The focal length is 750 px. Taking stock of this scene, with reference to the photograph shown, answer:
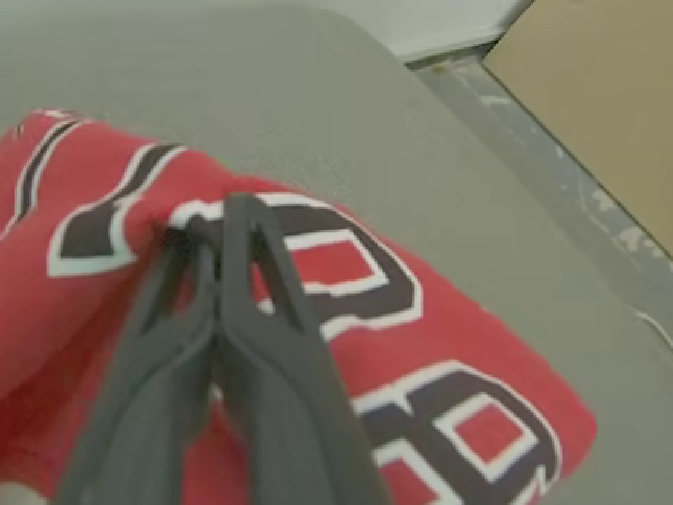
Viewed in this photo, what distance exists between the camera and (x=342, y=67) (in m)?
0.65

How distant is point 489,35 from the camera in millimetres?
1407

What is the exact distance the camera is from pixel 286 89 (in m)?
0.58

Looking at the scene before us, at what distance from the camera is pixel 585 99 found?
1342mm

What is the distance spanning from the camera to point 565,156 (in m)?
1.39

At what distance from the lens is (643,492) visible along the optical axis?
0.50m

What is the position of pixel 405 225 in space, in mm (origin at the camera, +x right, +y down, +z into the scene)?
(47, -20, 538)

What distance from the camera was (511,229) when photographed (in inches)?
24.23

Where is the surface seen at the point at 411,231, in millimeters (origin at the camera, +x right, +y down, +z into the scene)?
(51, -16, 537)

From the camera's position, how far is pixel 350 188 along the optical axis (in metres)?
0.53

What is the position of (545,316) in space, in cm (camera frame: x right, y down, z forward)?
(14.6, 4.4, 56.0)

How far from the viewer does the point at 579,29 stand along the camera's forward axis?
129.8 centimetres
